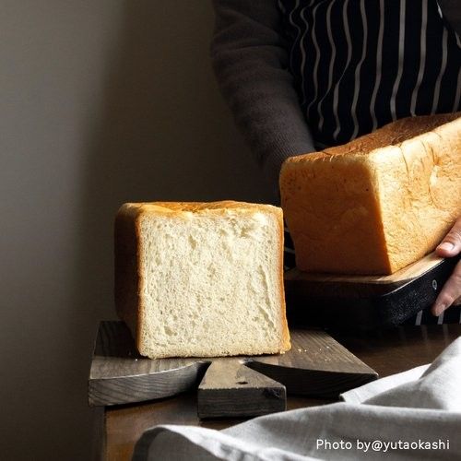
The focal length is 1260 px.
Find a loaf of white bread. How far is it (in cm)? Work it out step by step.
Position in the image: (200, 278)
Endpoints: (115, 247), (283, 308)
Span in the image = sqrt((283 - 115)**2 + (308 - 247)**2) = 179 px
Actual span ~ 14.1 cm
Depth = focal length * actual span / span in the image = 1260 * 14.1 / 179 = 99.3 cm
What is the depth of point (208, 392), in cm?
87.6
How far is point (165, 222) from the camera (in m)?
0.994
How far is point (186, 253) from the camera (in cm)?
99.1
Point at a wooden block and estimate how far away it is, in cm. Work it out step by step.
Position in the image: (224, 374)
Endpoints: (91, 374), (376, 374)
Span in the image = 376 - 91 = 285 px
Actual span ~ 21.1 cm
Depth = focal length * actual span / span in the image = 1260 * 21.1 / 285 = 93.3 cm
